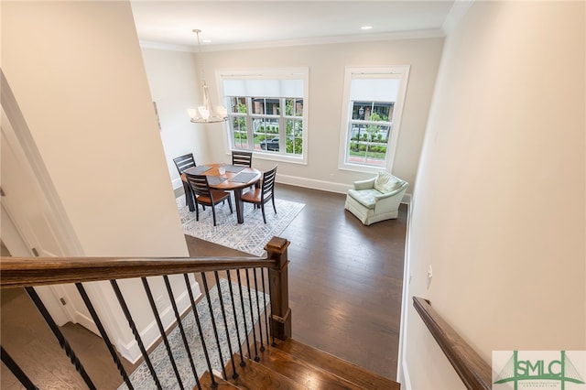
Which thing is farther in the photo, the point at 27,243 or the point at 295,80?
the point at 295,80

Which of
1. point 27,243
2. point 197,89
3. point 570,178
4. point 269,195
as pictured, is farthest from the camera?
point 197,89

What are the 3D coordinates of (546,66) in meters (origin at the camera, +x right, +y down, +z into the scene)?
(0.70, -0.36, 0.69)

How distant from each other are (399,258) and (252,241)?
2.20m

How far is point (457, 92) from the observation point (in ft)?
6.39

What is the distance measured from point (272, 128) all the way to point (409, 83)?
9.73 ft

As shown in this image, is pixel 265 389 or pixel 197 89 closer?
pixel 265 389

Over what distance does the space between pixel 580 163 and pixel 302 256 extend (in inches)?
128

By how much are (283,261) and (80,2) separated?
1995mm

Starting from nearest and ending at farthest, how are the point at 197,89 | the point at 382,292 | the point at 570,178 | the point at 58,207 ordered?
the point at 570,178
the point at 58,207
the point at 382,292
the point at 197,89

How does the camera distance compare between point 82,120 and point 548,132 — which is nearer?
point 548,132

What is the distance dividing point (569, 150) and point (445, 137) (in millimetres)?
1694

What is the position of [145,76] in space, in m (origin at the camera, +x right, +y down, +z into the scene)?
(-1.11, -0.89, 1.85)

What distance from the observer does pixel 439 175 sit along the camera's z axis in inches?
79.6

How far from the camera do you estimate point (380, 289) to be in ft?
9.94

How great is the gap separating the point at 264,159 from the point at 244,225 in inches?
89.3

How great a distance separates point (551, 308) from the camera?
540 mm

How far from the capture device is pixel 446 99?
96.3 inches

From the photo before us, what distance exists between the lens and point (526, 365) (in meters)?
0.60

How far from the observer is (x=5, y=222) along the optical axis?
220 cm

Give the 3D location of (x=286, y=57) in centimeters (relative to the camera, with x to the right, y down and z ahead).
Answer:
(-13, -269, 485)

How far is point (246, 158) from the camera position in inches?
212

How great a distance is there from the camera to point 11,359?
500mm
